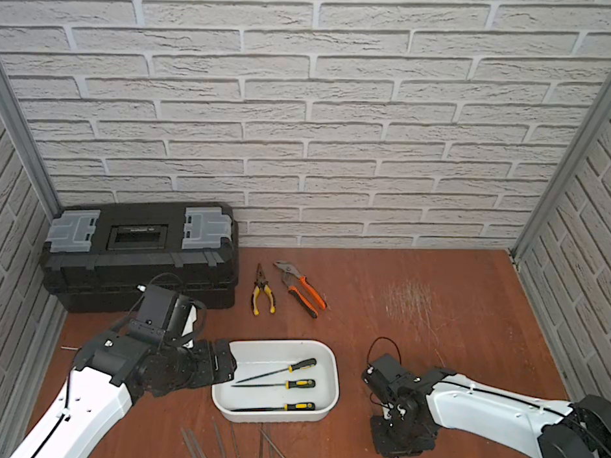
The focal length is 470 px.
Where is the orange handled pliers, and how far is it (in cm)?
(292, 279), 116.0 cm
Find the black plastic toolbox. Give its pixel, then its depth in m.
(191, 248), 1.001 m
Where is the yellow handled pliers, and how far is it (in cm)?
(260, 283), 114.4 cm
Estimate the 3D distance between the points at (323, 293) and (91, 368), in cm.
70.8
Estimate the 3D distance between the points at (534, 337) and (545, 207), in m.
0.317
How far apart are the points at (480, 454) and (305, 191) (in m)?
0.684
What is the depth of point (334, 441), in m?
0.910
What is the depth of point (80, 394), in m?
0.492
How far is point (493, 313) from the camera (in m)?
1.113
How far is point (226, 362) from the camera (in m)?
0.700
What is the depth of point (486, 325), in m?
1.090
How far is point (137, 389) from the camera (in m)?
0.535
